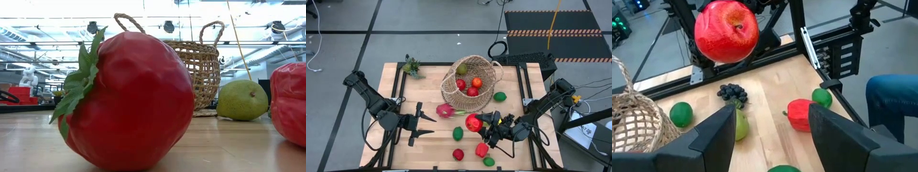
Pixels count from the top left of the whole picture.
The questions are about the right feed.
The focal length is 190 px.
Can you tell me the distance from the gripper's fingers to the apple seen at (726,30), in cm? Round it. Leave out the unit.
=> 14
